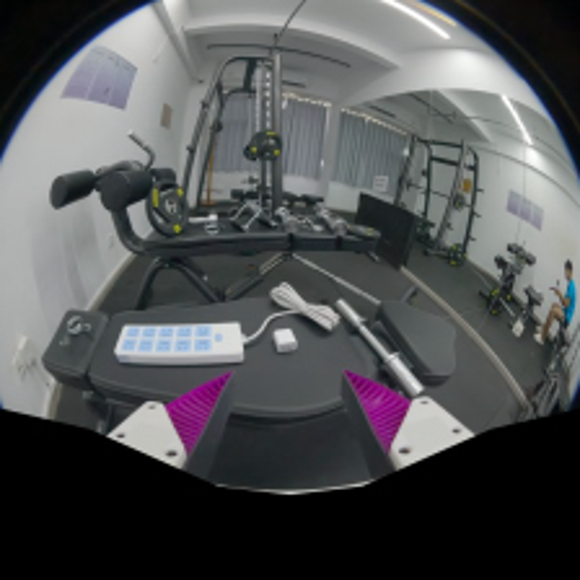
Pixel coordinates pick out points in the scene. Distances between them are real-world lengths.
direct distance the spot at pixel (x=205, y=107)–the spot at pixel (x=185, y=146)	176.1 cm
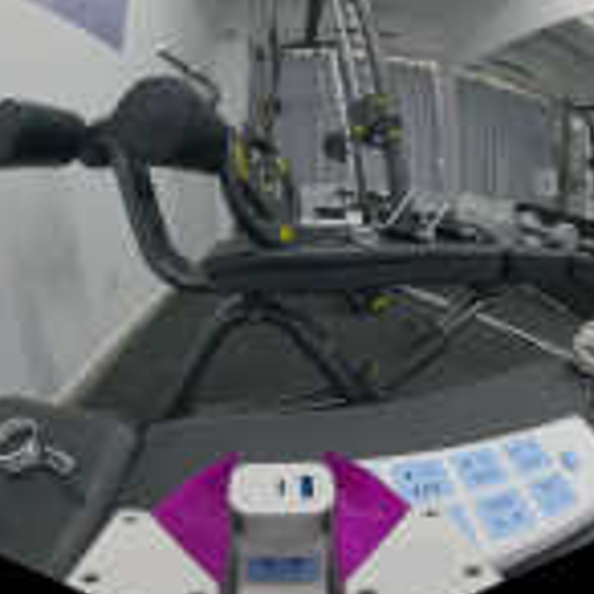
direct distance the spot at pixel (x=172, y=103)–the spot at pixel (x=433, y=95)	456.2 cm
